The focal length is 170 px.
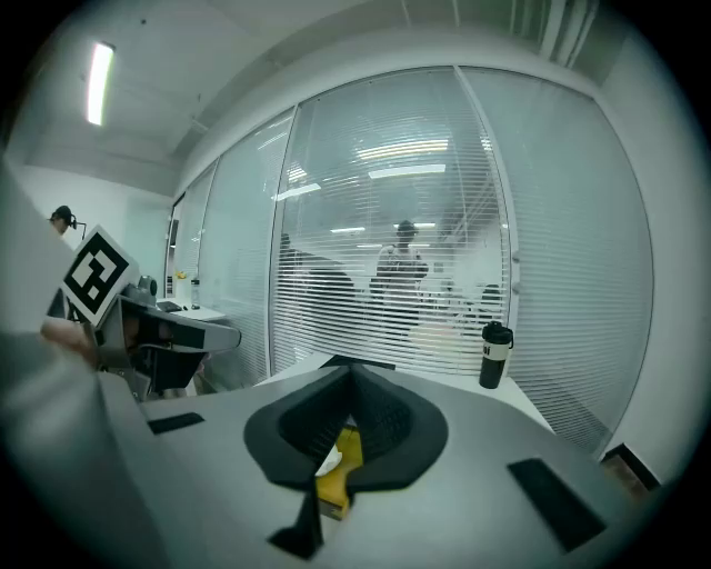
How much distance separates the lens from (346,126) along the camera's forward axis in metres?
0.707

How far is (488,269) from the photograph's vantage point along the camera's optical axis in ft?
1.635

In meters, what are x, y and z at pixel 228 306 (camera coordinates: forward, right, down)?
(0.993, -0.887, 0.172)

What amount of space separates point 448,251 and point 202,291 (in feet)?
5.890

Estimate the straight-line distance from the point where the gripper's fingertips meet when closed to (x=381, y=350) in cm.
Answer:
57.3

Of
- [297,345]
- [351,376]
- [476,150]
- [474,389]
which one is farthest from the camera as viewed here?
[297,345]

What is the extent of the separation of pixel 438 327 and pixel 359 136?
0.934 m

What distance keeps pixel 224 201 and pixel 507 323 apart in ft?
6.162

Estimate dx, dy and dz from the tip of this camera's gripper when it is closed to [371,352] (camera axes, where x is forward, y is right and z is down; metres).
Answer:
(0.533, 0.068, 0.233)

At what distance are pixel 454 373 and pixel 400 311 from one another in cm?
31.3

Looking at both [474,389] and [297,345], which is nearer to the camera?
[474,389]

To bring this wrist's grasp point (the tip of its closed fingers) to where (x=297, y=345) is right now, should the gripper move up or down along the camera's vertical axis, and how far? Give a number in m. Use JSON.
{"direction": "down", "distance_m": 0.261}

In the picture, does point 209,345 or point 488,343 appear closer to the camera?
point 209,345

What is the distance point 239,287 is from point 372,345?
886 millimetres

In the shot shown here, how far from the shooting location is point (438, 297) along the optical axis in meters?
0.561

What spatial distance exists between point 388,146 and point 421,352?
0.878 metres

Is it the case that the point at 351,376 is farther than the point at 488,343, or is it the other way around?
the point at 488,343

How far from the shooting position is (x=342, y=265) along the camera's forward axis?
0.694 meters

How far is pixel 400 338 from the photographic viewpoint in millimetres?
603

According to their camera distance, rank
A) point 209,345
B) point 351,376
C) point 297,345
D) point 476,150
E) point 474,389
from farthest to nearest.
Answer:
point 297,345
point 476,150
point 474,389
point 209,345
point 351,376

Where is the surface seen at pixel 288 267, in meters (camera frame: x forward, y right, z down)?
(0.799, -0.338, -0.070)

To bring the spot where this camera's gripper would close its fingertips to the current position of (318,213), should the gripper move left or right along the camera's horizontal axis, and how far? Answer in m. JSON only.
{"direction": "left", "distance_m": 0.171}

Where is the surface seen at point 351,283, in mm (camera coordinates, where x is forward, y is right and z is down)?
(679, -19, 10)

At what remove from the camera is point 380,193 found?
25.23 inches

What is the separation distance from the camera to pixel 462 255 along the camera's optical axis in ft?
1.748

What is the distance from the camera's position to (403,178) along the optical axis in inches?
23.88

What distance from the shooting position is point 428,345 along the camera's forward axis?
564mm
